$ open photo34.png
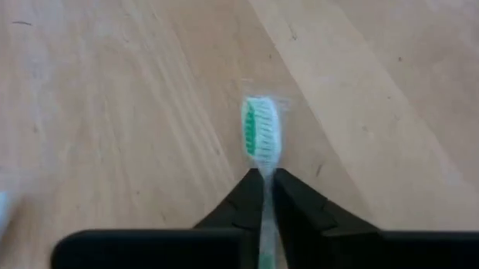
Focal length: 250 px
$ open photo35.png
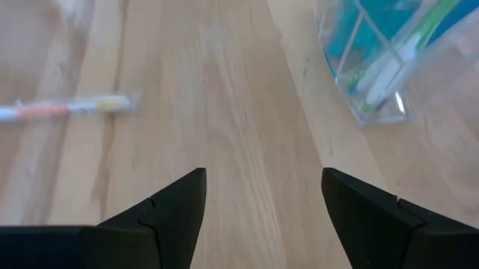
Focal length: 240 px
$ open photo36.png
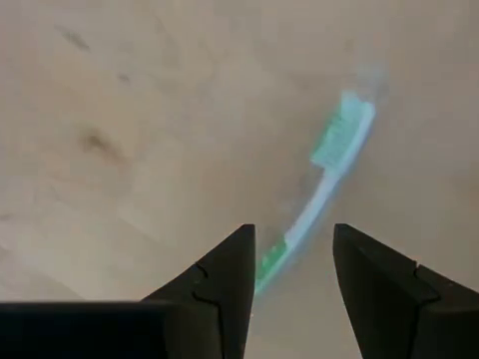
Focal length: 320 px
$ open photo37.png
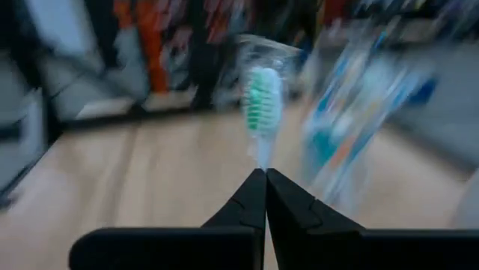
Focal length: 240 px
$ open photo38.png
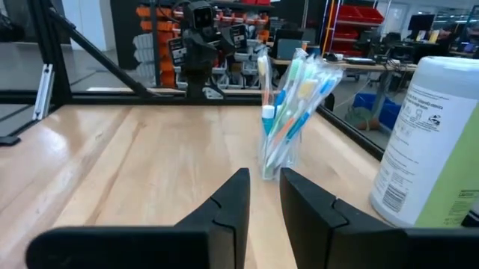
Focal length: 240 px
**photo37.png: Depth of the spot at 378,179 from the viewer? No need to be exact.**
About 37cm.

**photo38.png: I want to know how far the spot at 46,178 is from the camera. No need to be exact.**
About 37cm.

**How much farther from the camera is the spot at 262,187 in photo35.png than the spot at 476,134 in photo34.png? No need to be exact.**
9cm.

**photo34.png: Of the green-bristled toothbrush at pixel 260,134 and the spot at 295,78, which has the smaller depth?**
The green-bristled toothbrush at pixel 260,134.

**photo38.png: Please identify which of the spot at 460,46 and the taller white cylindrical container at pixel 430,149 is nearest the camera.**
The taller white cylindrical container at pixel 430,149.

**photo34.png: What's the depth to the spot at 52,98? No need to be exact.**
About 14cm.

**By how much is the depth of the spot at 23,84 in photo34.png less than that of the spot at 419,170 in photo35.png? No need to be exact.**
6cm.

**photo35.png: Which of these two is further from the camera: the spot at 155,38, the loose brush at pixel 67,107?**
The spot at 155,38.

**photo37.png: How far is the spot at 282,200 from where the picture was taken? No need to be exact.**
About 8cm.

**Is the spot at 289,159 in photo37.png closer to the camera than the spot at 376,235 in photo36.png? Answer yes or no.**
No.

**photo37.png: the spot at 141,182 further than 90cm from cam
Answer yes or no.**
No.

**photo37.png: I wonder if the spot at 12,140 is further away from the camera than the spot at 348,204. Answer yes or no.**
Yes.

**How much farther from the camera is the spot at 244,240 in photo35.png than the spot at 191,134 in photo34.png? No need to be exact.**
6cm.

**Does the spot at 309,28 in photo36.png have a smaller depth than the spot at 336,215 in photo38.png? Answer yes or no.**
No.

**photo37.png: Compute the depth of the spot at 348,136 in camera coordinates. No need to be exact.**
About 32cm.

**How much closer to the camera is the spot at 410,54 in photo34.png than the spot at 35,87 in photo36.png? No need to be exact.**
4cm.

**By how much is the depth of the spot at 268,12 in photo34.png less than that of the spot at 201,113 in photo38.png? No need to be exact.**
52cm.

